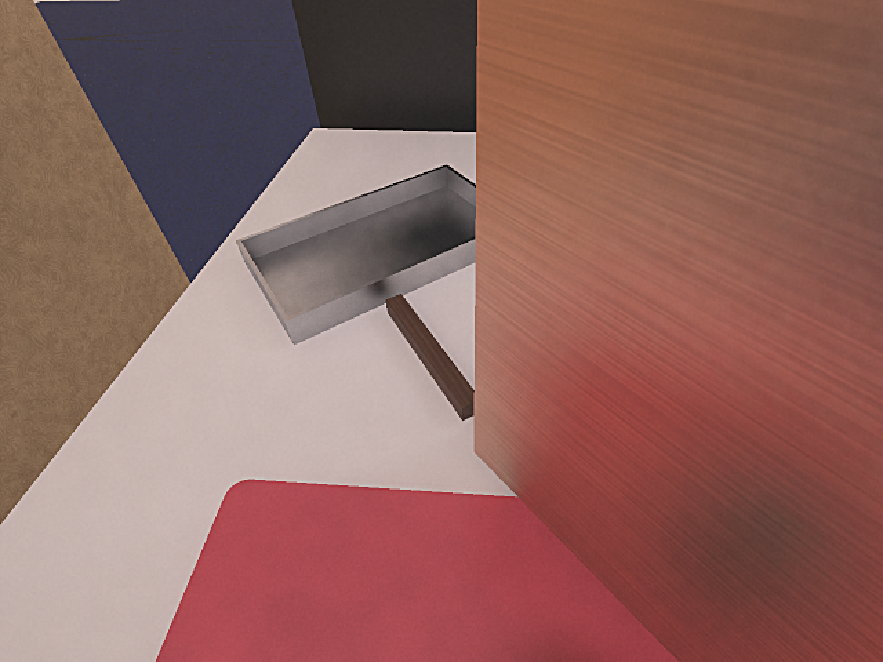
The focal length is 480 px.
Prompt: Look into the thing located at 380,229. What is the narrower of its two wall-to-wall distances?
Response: 0.09 m

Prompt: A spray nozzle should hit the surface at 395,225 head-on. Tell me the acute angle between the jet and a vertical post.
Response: 0°

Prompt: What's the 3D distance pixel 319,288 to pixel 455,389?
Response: 0.13 m

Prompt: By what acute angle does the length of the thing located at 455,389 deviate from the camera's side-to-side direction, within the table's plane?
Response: 61°

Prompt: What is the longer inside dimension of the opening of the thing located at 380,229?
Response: 0.17 m

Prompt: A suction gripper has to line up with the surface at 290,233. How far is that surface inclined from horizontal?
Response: 90°

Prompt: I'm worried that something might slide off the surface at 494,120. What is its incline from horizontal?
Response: 90°

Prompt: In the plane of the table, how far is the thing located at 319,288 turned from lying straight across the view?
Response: 33°

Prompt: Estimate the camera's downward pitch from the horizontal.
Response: 46°

